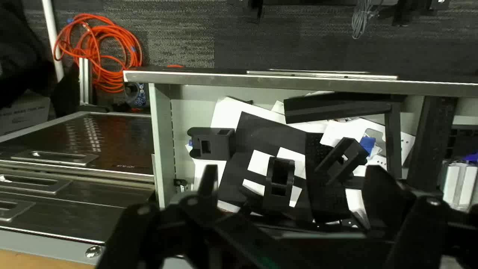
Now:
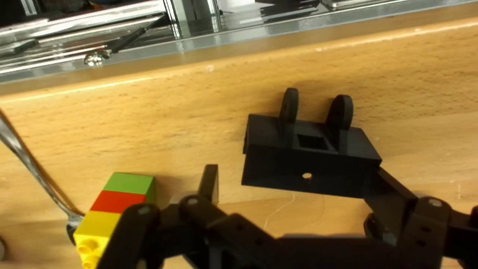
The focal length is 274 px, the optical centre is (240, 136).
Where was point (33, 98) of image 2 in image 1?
out of view
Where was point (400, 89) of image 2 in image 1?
out of view
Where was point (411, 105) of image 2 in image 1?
out of view
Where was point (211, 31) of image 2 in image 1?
hidden
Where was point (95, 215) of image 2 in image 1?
out of view
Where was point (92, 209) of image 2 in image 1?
out of view
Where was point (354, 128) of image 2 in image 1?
out of view
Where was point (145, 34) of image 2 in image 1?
hidden
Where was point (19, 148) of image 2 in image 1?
out of view
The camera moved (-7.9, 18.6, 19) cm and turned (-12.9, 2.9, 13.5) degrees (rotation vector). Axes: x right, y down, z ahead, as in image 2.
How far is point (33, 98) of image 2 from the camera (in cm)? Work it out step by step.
In image 1: out of view, so can't triangulate
Estimated depth ≈ 18.1 cm
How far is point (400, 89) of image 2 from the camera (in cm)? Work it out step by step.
In image 1: out of view, so can't triangulate
Estimated depth ≈ 16.7 cm
